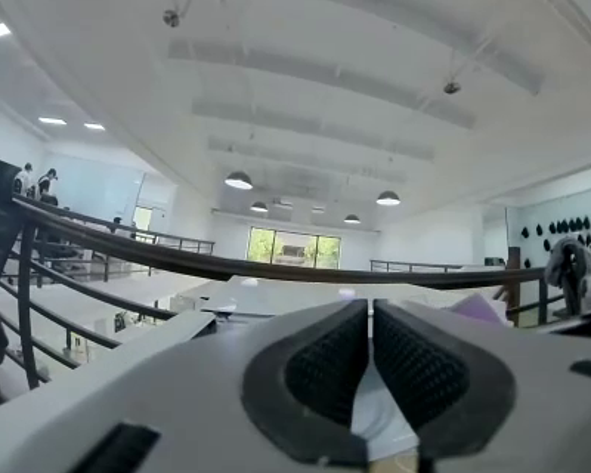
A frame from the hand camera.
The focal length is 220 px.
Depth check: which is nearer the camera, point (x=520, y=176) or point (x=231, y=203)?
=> point (x=520, y=176)
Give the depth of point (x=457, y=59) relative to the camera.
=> 183 cm
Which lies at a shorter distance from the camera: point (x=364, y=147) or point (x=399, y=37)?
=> point (x=399, y=37)
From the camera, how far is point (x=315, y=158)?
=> 548 cm
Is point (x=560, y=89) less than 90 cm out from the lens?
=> no
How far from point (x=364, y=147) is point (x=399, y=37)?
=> 277 cm
